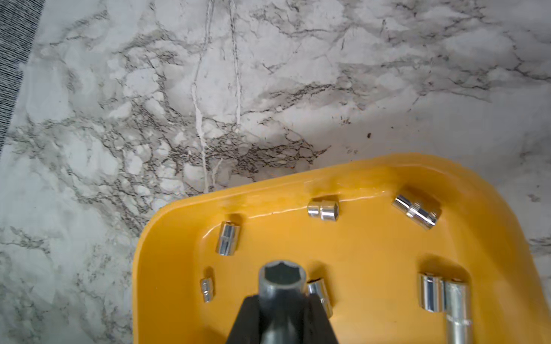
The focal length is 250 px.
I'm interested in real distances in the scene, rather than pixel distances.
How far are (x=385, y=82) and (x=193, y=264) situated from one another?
23.0cm

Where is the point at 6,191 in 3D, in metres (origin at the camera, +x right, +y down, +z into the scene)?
(-0.407, 0.028, 0.390)

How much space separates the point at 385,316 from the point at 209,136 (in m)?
0.219

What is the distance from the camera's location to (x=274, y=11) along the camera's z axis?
257mm

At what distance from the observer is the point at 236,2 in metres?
0.276

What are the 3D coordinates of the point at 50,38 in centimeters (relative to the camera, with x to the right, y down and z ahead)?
(-35.3, -19.5, 40.1)

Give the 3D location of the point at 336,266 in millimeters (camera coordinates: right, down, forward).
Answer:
(49, 71, 203)

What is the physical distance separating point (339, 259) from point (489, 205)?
109 millimetres

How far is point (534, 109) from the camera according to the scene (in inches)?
6.68

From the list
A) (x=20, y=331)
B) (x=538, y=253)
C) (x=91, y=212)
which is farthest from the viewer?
(x=20, y=331)

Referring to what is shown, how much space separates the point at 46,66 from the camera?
0.395m

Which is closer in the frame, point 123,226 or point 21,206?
point 123,226

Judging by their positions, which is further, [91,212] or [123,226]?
[91,212]

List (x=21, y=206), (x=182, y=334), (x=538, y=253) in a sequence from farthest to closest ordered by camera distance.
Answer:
1. (x=21, y=206)
2. (x=182, y=334)
3. (x=538, y=253)

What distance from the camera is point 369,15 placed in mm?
220

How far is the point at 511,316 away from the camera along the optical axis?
0.129 metres

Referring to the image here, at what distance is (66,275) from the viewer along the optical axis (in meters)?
0.320

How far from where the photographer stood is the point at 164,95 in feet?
0.975

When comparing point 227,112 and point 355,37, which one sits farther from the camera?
point 227,112

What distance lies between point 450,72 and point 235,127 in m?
0.191

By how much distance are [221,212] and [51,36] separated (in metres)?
0.422

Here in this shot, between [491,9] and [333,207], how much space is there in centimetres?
18.5

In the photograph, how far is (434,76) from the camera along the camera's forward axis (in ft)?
0.640
